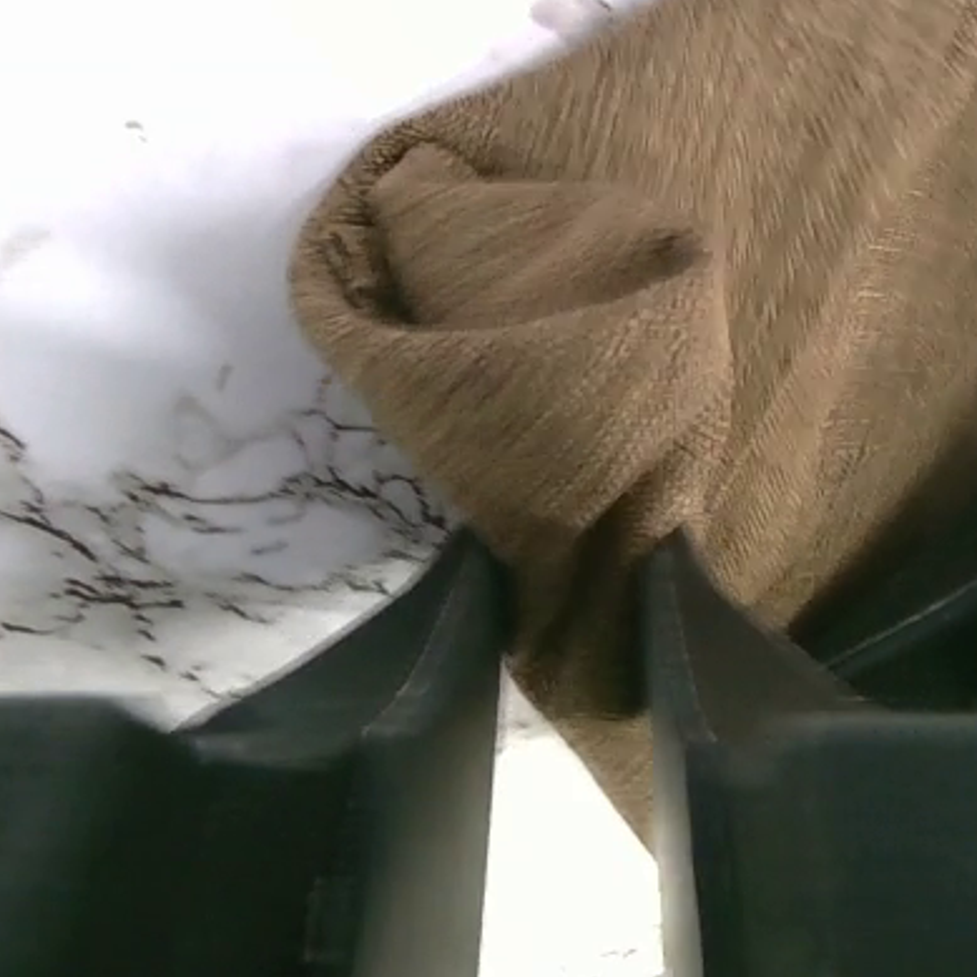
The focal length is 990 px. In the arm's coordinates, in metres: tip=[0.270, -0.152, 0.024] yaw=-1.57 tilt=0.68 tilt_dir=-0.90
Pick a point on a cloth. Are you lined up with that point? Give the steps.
Cloth: pixel (815, 275)
Spot straight below the gripper: (577, 535)
Error right in the image: about 0.049 m
Error up in the image: about 0.031 m
Image right, in the arm's axes = (cos(yaw), sin(yaw)) = (cos(-1.57), sin(-1.57)) = (0.001, -1.000)
Image up, in the arm's axes = (-sin(yaw), cos(yaw)) = (1.000, 0.001)
Move = error right * image right + error up * image up = 0.049 * (0.001, -1.000) + 0.031 * (1.000, 0.001) = (0.031, -0.049) m
New position = tip + move = (0.270, -0.152) + (0.031, -0.049) = (0.301, -0.201) m
Length of the move = sqrt(0.031^2 + (-0.049)^2) = 0.058 m
Lined up (within 0.02 m)? 0.058 >= 0.02, so no
